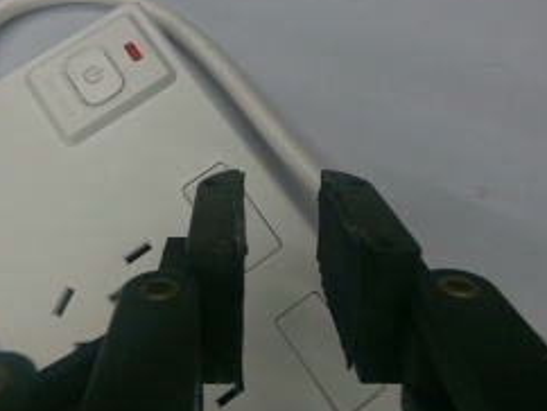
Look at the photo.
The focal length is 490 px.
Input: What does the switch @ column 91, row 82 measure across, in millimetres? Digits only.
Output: 13
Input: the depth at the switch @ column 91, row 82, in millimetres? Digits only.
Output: 145
